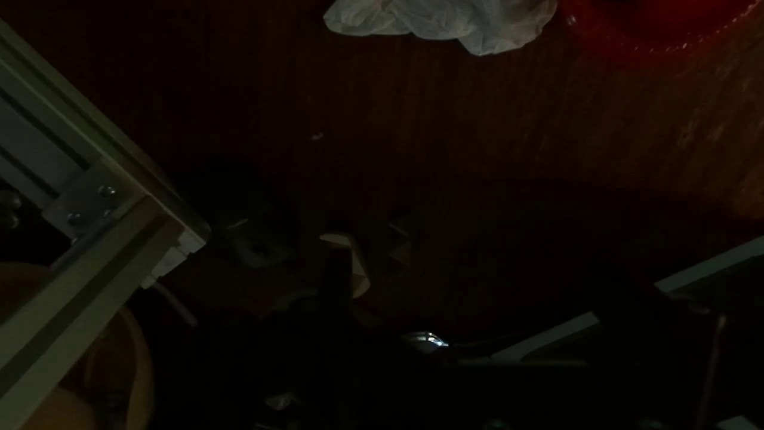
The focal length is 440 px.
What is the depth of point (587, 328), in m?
0.42
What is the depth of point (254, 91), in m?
0.35
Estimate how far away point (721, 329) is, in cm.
11.1
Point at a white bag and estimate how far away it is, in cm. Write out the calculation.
Pixel: (494, 25)
Opposite edges: (328, 27), (542, 27)
Size in pixels = 542 - 328 = 214 px
Actual size ≈ 15.8 cm
Depth = focal length × actual size / size in pixels = 440 × 15.8 / 214 = 32.5 cm
